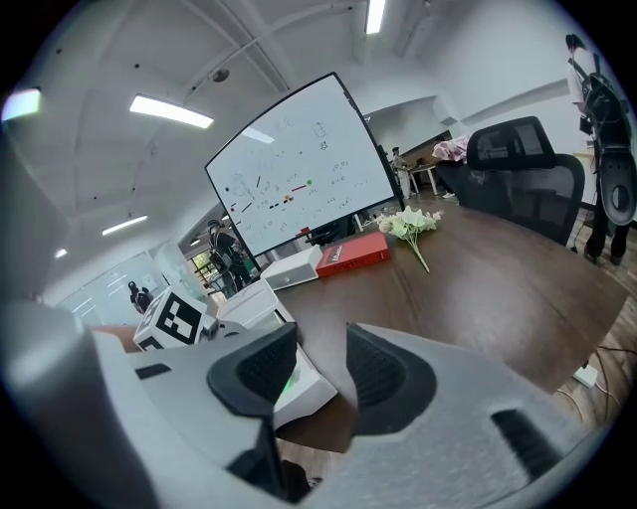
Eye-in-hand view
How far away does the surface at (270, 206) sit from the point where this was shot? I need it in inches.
40.3 inches
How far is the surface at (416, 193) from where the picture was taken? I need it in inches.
161.0 inches
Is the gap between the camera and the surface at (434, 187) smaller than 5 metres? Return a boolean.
true
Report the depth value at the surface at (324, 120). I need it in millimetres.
734 millimetres
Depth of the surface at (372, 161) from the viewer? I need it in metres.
0.779 metres
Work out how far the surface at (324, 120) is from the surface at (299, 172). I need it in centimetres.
36.0 centimetres
